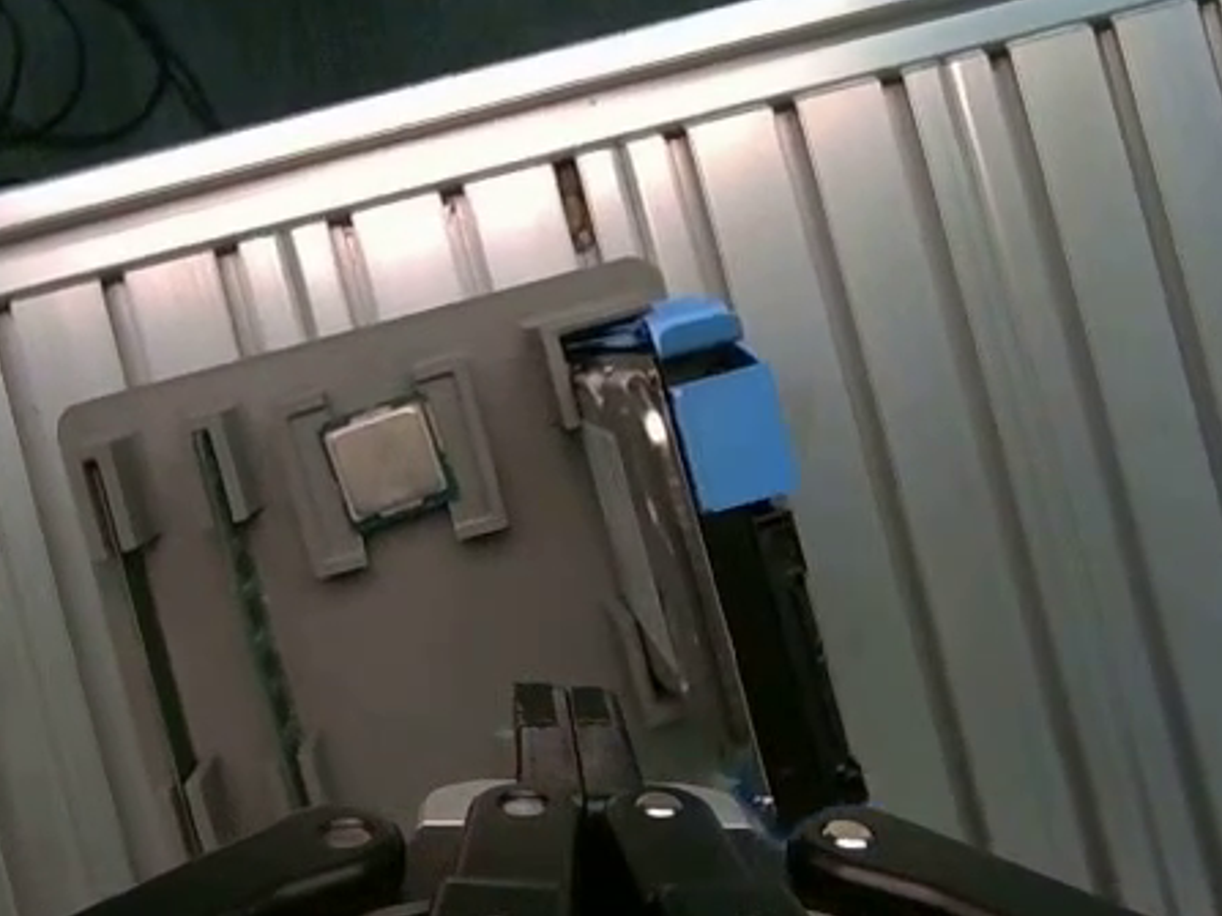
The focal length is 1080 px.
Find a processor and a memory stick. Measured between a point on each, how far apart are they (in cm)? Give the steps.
Processor: at (384, 460), depth ≈ 35.0 cm
Memory stick: at (247, 613), depth ≈ 33.5 cm
Gap in the image plane ≈ 6.2 cm
Depth gap = 35.0 - 33.5 = 1.5 cm
Distance = sqrt(gap in the image plane^2 + depth gap^2) = sqrt(6.2^2 + 1.5^2) = 6.4 cm
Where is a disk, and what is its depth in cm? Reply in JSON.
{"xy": [728, 436], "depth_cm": 21.3}
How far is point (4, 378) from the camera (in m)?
0.369
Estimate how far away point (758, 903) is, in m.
0.093
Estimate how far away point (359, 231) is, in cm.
37.2
